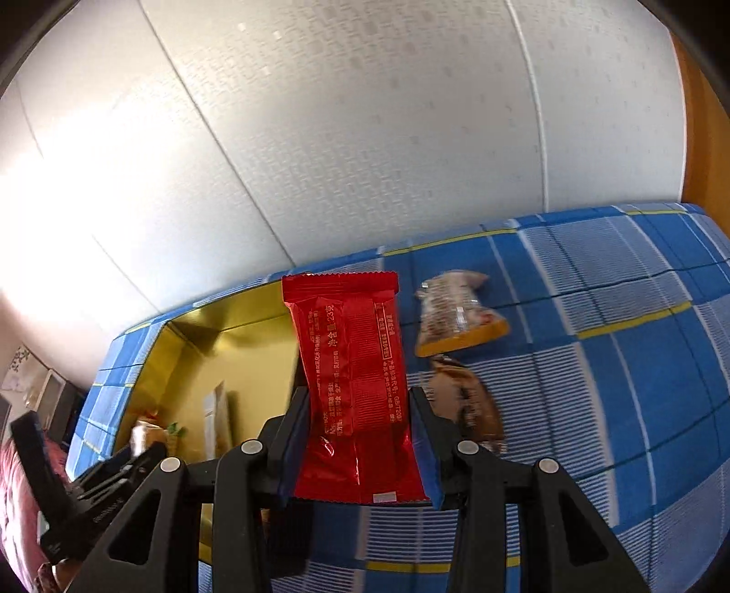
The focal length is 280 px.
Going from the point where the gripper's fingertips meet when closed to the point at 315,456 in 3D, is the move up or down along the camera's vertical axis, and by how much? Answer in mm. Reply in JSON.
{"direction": "down", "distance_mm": 21}

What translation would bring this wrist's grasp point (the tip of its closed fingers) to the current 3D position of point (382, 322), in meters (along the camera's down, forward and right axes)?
(-0.034, 0.002, 0.009)

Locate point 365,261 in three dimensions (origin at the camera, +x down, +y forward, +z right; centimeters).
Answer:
(-6.9, 33.8, 0.7)

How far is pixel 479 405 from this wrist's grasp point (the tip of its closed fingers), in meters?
0.084

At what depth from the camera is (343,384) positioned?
0.381 ft

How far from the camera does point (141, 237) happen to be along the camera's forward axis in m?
0.384

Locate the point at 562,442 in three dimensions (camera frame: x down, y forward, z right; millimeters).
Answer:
(85, 139, 137)

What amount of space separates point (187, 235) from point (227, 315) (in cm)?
18.0

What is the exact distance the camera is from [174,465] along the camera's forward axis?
0.200 ft

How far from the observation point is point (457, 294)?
0.695 feet

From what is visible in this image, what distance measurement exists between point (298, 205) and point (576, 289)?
0.346 meters

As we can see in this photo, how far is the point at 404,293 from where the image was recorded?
282mm

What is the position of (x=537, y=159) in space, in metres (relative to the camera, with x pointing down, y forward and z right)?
(-0.205, 0.267, 0.231)

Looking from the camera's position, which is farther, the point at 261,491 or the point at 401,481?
the point at 401,481

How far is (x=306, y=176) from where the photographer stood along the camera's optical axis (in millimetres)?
320

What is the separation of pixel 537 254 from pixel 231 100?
15.49 inches

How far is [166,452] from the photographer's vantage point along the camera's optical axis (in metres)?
0.190

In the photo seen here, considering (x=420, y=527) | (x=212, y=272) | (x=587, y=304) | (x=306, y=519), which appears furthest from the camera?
(x=212, y=272)

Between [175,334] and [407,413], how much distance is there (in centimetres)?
39.8

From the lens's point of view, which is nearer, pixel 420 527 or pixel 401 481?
pixel 401 481

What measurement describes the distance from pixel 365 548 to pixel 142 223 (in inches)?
21.50

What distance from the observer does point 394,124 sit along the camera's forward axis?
264 millimetres

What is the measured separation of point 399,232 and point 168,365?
0.395 metres

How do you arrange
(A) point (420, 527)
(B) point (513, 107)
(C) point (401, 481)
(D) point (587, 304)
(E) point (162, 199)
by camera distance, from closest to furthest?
(C) point (401, 481) < (A) point (420, 527) < (D) point (587, 304) < (B) point (513, 107) < (E) point (162, 199)

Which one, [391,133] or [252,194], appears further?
[252,194]

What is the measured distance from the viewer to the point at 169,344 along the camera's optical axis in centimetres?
35.5

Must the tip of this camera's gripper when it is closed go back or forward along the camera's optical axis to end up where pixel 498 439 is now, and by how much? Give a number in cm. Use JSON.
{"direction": "forward", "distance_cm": 2.1}
